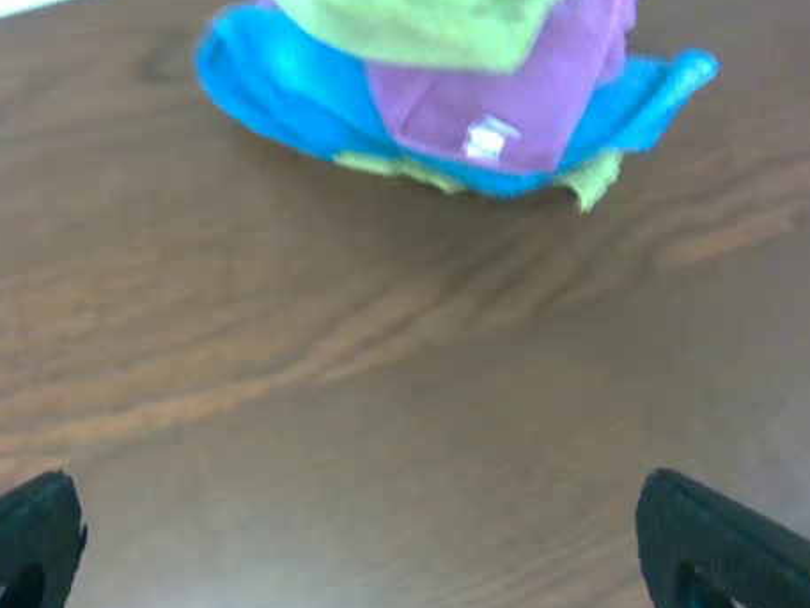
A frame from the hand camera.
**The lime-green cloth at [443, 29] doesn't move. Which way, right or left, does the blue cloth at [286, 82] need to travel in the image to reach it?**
Right

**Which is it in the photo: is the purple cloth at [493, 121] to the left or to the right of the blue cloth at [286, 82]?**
Right

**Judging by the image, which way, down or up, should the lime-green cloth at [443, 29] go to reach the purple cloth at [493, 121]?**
Down

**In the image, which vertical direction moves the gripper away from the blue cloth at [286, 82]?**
Down

